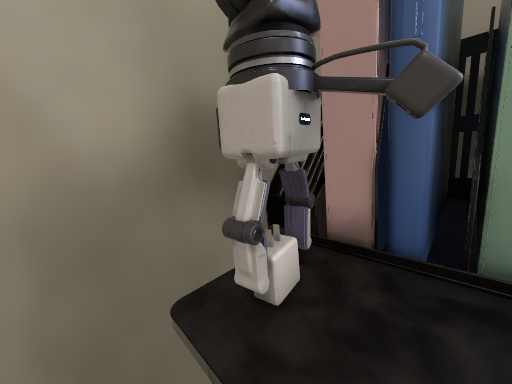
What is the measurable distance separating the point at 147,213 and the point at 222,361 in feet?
1.16

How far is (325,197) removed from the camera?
11.00 inches

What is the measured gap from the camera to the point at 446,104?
240 mm

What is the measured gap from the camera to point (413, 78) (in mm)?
109

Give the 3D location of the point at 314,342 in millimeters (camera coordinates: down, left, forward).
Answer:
(102, -40, 148)

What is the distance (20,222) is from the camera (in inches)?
12.46

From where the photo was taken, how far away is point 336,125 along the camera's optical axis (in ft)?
0.77

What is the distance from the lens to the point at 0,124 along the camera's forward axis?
0.969 feet

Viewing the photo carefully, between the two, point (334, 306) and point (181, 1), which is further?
point (181, 1)

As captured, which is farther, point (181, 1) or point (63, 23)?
point (181, 1)

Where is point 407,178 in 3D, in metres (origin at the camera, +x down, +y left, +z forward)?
(-0.012, -0.138, 0.199)

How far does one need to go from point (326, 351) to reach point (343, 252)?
0.419ft

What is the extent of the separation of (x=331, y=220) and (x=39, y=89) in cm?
44.7

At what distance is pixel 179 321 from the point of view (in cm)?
17.9

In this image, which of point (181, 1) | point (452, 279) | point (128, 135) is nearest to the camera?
point (452, 279)

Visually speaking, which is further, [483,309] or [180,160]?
[180,160]

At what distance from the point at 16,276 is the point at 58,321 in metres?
0.10

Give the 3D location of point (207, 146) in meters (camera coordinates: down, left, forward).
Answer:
(-0.105, 0.112, 0.507)

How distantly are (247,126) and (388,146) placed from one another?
0.15 meters

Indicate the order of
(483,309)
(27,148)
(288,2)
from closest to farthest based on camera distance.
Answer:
(288,2)
(483,309)
(27,148)

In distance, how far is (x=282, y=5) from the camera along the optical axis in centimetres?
12.3

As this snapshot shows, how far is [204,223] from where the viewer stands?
1.707 ft

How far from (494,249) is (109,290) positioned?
0.53 m
